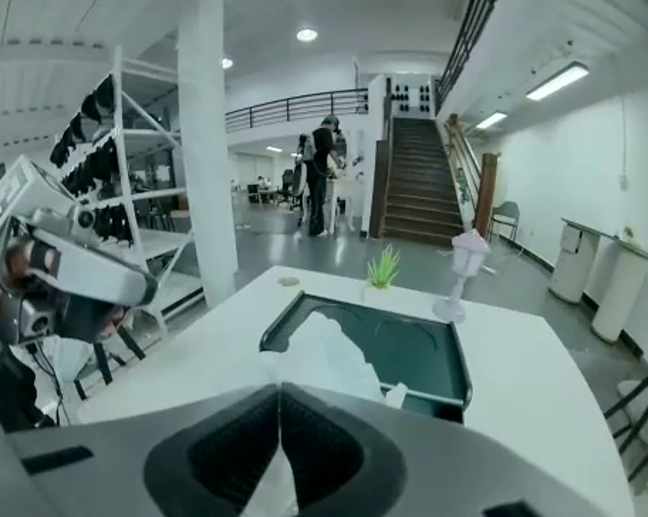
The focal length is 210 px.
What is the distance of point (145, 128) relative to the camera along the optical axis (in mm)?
1055

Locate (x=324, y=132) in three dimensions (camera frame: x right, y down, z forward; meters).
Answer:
(0.053, -1.599, 2.591)

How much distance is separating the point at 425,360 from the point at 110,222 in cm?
174.5

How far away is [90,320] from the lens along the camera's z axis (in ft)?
0.31

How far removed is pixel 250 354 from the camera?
0.31 m

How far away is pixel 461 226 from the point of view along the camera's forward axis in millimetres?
3034

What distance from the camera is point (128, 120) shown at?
94.5 centimetres

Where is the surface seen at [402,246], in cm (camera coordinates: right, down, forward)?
(103.9, -16.6, 284.1)

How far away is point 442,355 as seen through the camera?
0.792ft

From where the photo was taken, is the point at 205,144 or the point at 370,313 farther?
the point at 205,144

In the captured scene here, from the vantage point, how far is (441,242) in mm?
3013

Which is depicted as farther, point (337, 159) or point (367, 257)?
point (337, 159)

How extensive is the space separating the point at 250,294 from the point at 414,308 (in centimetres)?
38.0

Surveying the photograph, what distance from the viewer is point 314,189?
2.88 meters

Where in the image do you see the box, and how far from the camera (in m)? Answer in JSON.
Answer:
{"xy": [431, 355], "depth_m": 0.241}

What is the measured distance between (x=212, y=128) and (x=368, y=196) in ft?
6.96

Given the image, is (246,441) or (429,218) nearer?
(246,441)

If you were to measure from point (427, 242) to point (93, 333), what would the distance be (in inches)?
134.50
